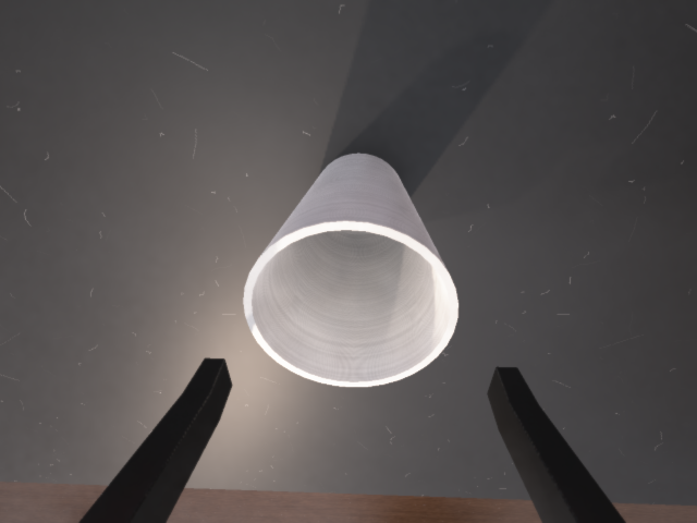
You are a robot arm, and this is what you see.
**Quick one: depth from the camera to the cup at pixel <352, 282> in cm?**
About 20.5 centimeters.

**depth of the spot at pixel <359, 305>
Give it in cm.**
The spot at pixel <359, 305> sits about 19.1 centimeters away.

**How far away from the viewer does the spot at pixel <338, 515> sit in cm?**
Close to 199.1 centimeters.

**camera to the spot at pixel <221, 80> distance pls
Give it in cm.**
It's 19.9 centimeters away.

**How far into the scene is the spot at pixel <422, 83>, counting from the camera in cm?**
Approximately 19.5 centimeters.

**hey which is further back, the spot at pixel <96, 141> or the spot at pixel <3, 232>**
The spot at pixel <3, 232> lies farther out.

